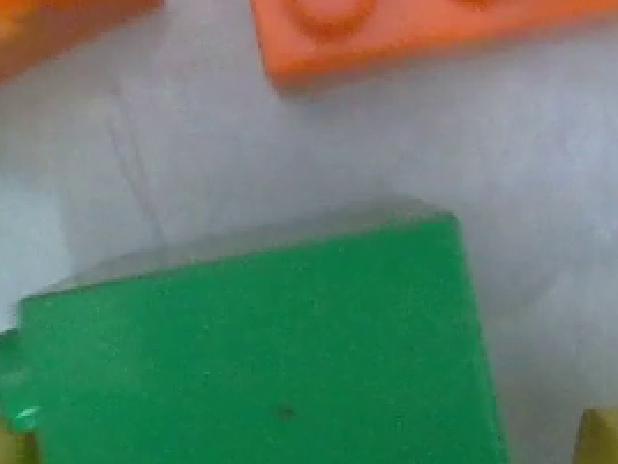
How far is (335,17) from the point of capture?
0.084 m

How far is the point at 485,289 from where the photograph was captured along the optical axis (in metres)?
0.108

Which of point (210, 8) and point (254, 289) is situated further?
point (210, 8)

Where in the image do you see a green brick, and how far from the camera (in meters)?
[277, 425], 0.077 meters

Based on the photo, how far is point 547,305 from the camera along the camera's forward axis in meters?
0.108

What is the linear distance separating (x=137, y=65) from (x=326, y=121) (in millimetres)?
24

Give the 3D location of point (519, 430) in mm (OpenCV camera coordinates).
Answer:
(24, 23, 109)

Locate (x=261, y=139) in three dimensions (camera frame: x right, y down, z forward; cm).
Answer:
(-0.6, -1.1, 10.7)

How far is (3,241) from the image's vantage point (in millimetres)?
109

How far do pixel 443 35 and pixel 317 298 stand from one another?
0.029 meters

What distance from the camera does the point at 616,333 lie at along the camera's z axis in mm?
108

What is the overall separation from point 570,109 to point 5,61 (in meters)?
0.065

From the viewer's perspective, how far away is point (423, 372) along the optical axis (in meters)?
0.076

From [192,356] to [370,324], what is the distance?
15 mm

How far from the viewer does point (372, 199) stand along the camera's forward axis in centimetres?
10.7

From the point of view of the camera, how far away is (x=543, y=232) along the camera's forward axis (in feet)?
0.352
